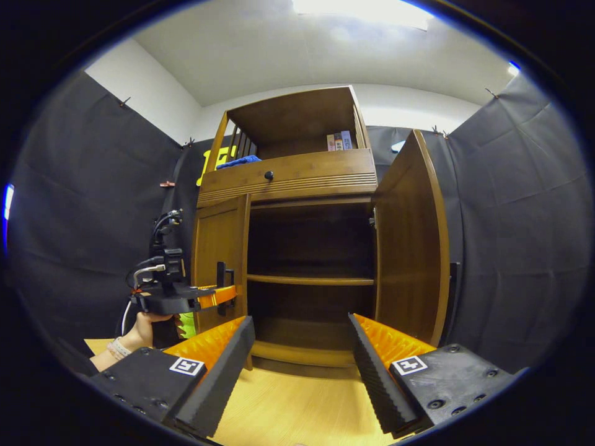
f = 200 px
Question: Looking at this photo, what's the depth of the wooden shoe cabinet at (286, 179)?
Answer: 544 mm

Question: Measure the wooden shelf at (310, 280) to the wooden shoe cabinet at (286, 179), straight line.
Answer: 318 mm

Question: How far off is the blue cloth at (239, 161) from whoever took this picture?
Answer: 668 mm

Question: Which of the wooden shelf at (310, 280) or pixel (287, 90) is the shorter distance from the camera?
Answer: the wooden shelf at (310, 280)

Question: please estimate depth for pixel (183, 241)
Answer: 1116 mm

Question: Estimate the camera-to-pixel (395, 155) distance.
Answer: 1022 mm

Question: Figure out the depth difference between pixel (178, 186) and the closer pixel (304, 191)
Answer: 721 mm

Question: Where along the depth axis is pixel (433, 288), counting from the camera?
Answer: 153 mm

